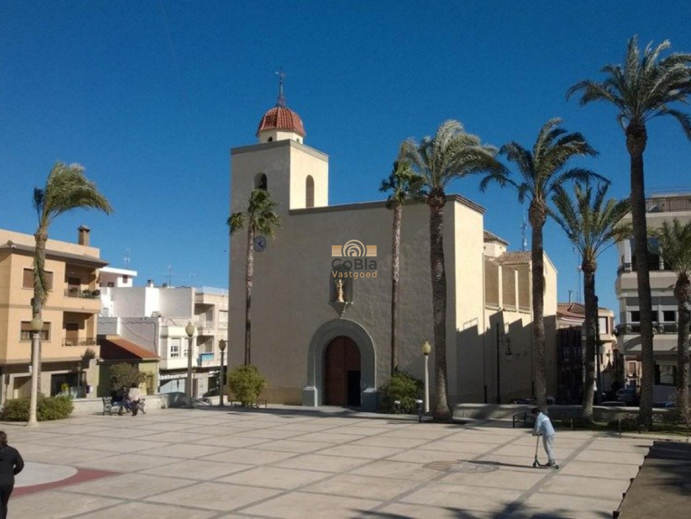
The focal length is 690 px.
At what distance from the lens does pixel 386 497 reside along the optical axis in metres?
13.6

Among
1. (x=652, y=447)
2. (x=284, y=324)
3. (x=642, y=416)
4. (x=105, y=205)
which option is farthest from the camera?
(x=284, y=324)

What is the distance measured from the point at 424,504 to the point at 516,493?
2156mm

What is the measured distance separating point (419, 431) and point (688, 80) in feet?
49.3

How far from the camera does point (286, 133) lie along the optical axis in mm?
38575

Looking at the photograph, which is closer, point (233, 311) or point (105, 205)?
point (105, 205)

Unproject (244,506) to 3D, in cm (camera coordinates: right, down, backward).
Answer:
(-187, 457, -1282)

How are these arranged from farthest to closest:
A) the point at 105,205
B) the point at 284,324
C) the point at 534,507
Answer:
the point at 284,324
the point at 105,205
the point at 534,507

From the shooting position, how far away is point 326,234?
117ft

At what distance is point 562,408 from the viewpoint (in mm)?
25931

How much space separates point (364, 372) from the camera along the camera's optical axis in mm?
34022

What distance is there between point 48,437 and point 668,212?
28223 millimetres

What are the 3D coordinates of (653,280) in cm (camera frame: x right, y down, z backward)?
(1465, 101, -3276)

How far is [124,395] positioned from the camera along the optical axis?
30546mm

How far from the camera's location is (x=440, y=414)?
2725 centimetres

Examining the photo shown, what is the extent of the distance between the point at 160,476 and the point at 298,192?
76.3 feet

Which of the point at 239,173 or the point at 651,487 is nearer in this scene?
the point at 651,487

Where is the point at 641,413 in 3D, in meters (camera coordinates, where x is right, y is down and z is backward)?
(10.01, 5.20, -23.22)

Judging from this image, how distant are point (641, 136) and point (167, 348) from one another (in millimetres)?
42672

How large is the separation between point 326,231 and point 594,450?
19446mm

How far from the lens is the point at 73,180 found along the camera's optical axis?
28485 mm

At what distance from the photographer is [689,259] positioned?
1037 inches

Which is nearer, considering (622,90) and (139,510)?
(139,510)
